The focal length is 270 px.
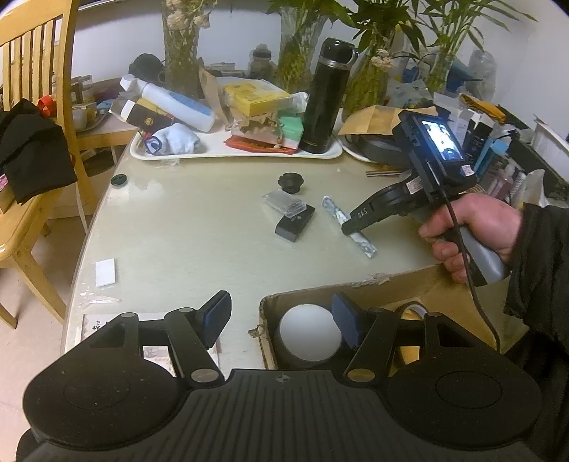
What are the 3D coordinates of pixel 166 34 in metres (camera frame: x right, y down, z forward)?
(-0.243, -0.423, 0.389)

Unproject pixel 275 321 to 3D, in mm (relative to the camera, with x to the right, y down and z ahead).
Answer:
(-6, 71, 217)

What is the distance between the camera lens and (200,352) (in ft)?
0.230

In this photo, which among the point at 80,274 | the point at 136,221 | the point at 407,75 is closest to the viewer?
the point at 80,274

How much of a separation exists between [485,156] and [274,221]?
0.609m

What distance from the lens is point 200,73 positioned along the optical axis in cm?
47.4

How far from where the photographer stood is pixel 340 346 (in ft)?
0.660

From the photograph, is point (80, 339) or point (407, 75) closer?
point (80, 339)

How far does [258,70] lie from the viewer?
2.644 ft

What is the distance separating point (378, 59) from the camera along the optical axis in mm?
424

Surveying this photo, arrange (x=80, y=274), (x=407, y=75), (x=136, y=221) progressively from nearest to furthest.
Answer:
(x=80, y=274), (x=136, y=221), (x=407, y=75)

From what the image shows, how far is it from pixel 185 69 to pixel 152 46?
590mm

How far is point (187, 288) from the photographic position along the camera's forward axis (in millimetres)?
285

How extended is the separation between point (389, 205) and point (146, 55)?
0.871 meters

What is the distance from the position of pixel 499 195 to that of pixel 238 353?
70.5cm

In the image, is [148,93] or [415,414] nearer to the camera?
[415,414]

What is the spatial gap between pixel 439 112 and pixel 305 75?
1.214 feet

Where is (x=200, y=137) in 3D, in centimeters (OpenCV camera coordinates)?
(-16.9, -20.7, 50.0)

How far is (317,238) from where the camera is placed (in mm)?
371

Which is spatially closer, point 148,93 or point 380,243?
point 380,243

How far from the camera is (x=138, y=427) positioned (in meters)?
0.039

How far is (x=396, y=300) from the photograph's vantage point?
29.7 centimetres

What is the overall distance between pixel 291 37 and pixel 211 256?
0.476m
